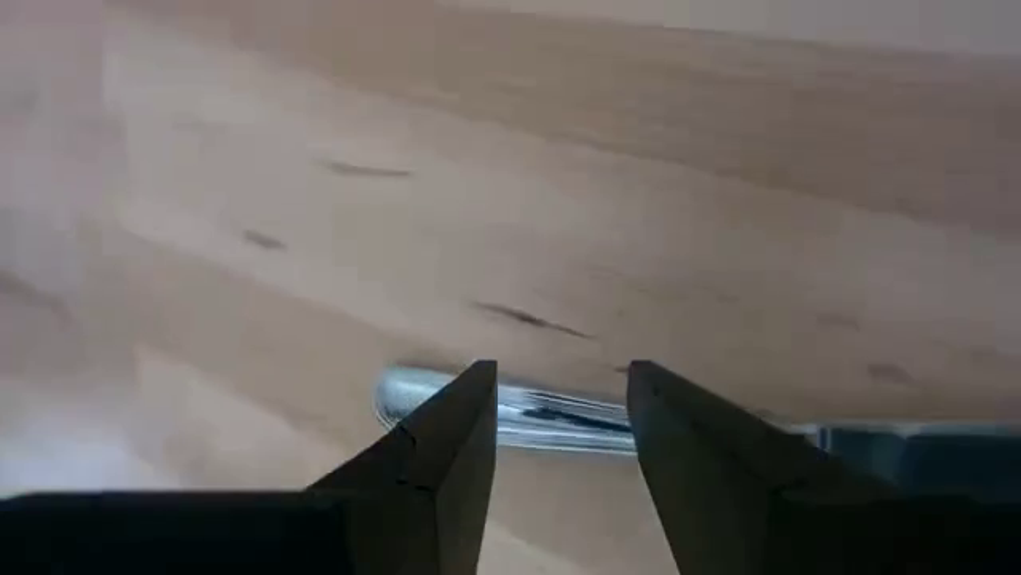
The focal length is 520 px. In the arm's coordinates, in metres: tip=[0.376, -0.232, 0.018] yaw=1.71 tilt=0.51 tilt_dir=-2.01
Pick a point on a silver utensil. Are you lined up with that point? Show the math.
Silver utensil: pixel (535, 414)
Going straight down, the gripper lands at: (594, 357)
Offset right in the image ≈ -0.014 m
Offset up in the image ≈ -0.016 m
Image right, in the arm's axes = (cos(yaw), sin(yaw)) = (cos(1.71), sin(1.71)) = (-0.139, 0.990)
Image up, in the arm's axes = (-sin(yaw), cos(yaw)) = (-0.990, -0.139)
Move = offset right * image right + offset up * image up = -0.014 * (-0.139, 0.990) + (-0.016) * (-0.990, -0.139) = (0.018, -0.012) m
Goal = tip + move = (0.376, -0.232) + (0.018, -0.012) = (0.394, -0.244) m
Distance to move = sqrt(0.018^2 + (-0.012)^2) = 0.022 m
Lined up (within 0.02 m)? 0.022 >= 0.02, so no
